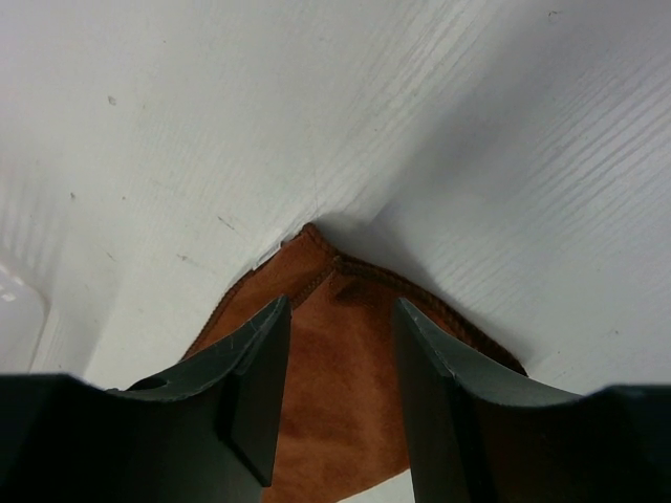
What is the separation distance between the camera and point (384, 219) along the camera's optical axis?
19.3cm

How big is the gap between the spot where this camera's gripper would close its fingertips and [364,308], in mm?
32

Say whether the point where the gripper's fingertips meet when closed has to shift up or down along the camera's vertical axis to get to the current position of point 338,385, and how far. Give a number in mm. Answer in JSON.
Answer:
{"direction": "down", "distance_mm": 56}

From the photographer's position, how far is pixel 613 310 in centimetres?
17.9

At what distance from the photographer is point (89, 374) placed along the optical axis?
33.8cm

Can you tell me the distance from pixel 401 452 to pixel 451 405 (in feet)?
0.663

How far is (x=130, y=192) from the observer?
0.773 feet

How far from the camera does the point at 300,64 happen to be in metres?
0.174

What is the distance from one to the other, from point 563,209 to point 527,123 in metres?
0.038

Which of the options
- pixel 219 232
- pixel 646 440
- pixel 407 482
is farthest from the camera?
pixel 407 482

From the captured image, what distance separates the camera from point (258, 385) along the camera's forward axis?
9.4 centimetres

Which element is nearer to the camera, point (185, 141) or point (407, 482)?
point (185, 141)

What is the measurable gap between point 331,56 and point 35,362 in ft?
1.214

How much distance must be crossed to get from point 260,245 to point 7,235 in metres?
0.205

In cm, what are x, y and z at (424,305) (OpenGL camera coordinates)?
(3.9, -2.3, -19.9)

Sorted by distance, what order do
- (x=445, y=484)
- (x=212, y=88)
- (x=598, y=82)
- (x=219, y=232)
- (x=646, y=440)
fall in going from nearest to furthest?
(x=646, y=440)
(x=445, y=484)
(x=598, y=82)
(x=212, y=88)
(x=219, y=232)

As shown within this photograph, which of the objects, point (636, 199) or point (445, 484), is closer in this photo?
point (445, 484)

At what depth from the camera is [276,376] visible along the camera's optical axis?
0.118 meters

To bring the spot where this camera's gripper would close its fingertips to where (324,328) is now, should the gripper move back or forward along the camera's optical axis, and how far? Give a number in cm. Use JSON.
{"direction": "forward", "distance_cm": 5.8}

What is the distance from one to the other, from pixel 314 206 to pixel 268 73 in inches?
2.47

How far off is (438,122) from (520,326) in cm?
10.3

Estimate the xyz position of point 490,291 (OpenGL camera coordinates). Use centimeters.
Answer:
(6.9, -1.6, -19.3)

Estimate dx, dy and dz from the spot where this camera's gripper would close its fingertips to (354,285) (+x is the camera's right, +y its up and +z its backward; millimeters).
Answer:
(6, 6, -30)

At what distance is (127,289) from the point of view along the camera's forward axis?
0.901 feet

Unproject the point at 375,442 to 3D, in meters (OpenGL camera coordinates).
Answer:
(0.019, -0.112, -0.249)

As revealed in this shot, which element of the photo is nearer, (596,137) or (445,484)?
(445,484)

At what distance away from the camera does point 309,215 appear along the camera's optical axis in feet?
0.672
